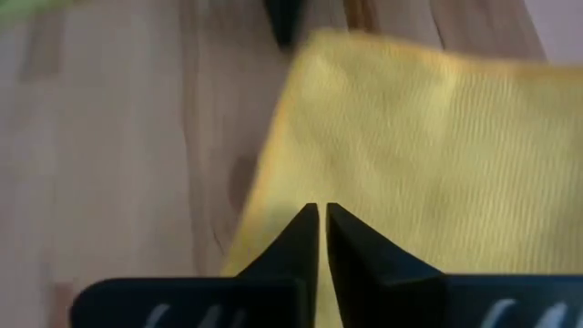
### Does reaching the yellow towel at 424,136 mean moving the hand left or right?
right

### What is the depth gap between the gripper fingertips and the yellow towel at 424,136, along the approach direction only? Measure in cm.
4.1cm

